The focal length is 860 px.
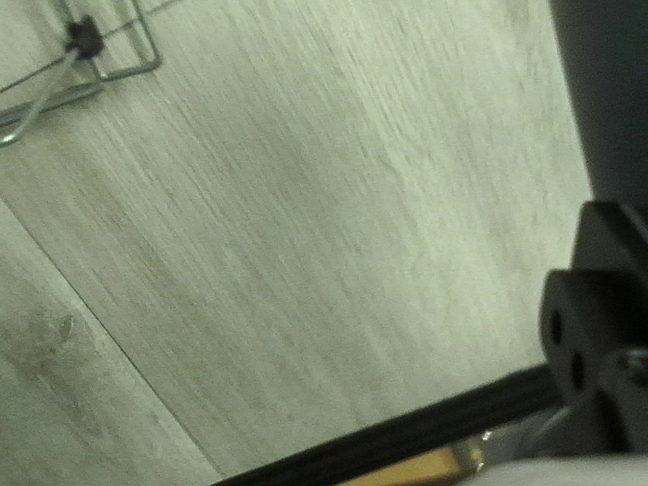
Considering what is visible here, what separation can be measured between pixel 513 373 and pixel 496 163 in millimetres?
145

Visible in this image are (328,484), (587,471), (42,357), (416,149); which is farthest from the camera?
(328,484)

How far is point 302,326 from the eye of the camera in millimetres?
520

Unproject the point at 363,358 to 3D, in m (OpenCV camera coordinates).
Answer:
(0.024, 0.071, 0.532)

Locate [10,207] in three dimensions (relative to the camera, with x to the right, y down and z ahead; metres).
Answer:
(-0.175, -0.020, 0.479)

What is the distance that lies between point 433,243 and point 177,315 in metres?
0.158

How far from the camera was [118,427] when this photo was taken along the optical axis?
0.559m

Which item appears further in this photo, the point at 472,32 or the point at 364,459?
the point at 364,459

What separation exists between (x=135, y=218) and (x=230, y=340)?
0.319 ft

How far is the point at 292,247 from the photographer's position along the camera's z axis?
19.36 inches

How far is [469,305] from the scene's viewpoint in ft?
1.682

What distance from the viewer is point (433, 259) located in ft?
1.631

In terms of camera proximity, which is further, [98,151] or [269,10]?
[98,151]

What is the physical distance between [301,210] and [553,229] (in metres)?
0.141

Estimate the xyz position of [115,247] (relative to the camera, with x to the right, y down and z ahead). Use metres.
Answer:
(-0.119, 0.002, 0.491)

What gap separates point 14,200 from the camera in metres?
0.477

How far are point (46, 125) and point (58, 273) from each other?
9.2 cm

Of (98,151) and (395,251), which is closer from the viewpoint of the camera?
(98,151)

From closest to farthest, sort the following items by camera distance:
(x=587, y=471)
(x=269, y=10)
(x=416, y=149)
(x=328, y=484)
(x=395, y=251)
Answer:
(x=587, y=471) → (x=269, y=10) → (x=416, y=149) → (x=395, y=251) → (x=328, y=484)

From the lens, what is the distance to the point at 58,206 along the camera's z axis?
18.83 inches

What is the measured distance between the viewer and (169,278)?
1.646 ft

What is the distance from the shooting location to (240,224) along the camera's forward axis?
1.590 ft

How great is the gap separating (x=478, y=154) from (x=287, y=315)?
0.147 meters
